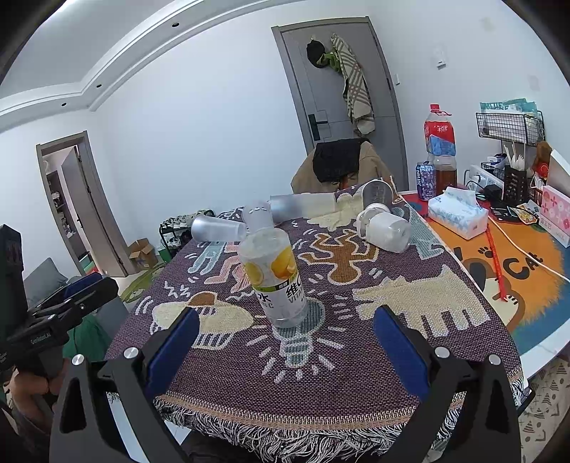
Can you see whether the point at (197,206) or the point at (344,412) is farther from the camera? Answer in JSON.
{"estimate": "point at (197,206)"}

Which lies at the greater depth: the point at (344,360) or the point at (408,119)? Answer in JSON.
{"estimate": "point at (408,119)"}

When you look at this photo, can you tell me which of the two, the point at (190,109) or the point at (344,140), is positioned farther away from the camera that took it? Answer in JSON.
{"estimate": "point at (190,109)"}

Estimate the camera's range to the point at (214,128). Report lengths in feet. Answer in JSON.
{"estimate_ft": 5.7}

